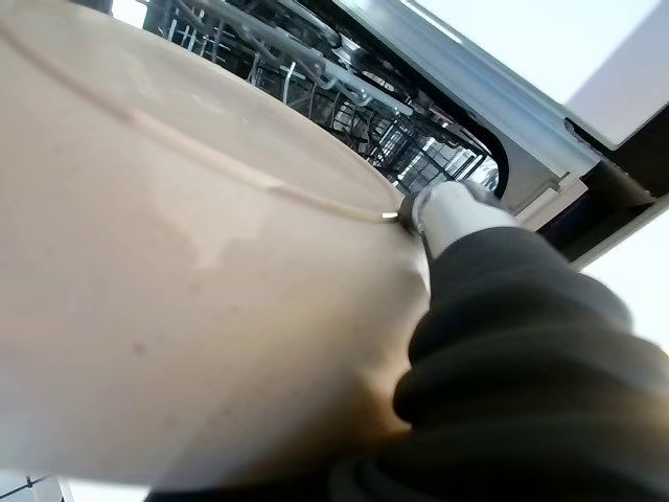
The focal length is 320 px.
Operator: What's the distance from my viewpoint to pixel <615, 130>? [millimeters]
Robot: Roughly 149 mm.
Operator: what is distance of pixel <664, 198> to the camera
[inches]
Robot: Estimated at 5.1 in.
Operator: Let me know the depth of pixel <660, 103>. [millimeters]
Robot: The camera is 134 mm from pixel <660, 103>.
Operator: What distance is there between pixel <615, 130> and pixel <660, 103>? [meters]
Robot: About 0.018 m apart.
